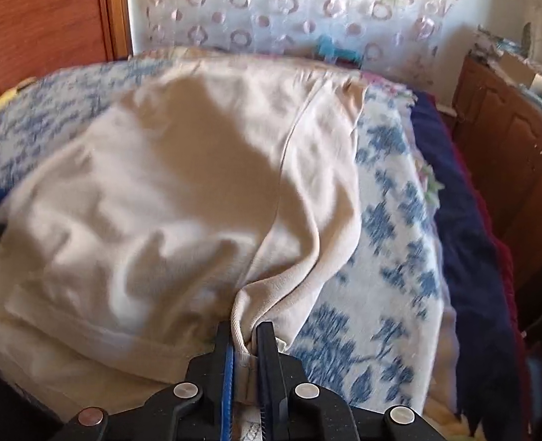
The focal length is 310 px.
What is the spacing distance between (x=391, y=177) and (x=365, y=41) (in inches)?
81.10

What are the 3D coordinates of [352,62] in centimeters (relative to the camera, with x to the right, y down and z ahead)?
(53.4, -102.3, 185.0)

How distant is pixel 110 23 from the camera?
3.836 ft

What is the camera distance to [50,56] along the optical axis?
0.90m

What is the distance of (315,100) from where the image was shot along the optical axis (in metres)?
0.29

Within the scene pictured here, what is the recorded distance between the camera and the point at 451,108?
1956mm

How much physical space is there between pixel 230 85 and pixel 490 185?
1.68 meters

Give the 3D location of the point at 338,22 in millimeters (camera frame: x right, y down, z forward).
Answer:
(471, -1335, 1825)

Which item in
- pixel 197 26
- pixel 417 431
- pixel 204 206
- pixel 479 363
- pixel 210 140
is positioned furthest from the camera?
pixel 197 26

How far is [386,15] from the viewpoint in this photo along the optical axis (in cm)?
171.1

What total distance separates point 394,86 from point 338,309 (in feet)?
5.16

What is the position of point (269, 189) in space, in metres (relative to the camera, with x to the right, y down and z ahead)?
(-0.001, -0.019, 0.193)

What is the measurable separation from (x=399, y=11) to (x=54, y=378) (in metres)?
2.34

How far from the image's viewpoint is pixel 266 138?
224 mm

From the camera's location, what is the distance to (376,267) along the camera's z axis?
0.20 metres

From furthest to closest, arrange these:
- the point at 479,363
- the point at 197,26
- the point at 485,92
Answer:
the point at 197,26
the point at 485,92
the point at 479,363

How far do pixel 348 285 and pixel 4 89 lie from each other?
1183 millimetres

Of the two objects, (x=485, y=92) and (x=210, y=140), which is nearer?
(x=210, y=140)

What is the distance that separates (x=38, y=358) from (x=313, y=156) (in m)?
0.22

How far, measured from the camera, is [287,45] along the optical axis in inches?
78.61

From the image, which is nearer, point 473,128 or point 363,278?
point 363,278

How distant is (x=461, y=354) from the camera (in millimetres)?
448
